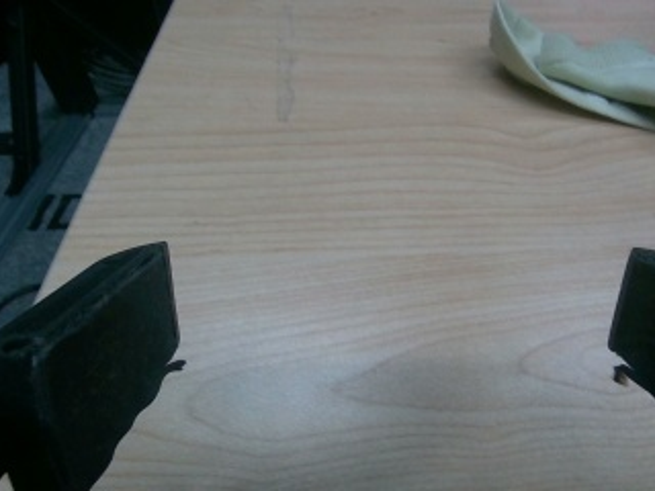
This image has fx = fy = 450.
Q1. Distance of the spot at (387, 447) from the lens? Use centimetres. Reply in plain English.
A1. From where the picture was taken, the spot at (387, 447) is about 11.9 centimetres away.

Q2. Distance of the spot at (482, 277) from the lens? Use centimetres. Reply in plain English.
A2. From where the picture was taken, the spot at (482, 277) is about 15.8 centimetres away.

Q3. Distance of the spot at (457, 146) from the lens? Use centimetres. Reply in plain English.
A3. From where the picture was taken, the spot at (457, 146) is about 21.0 centimetres away.

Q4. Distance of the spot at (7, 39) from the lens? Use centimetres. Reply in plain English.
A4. From where the picture was taken, the spot at (7, 39) is about 120.8 centimetres away.

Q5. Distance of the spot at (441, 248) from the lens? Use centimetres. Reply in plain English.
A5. From where the picture was taken, the spot at (441, 248) is about 16.7 centimetres away.

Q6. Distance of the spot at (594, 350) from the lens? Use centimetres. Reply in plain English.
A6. From where the picture was taken, the spot at (594, 350) is about 13.7 centimetres away.

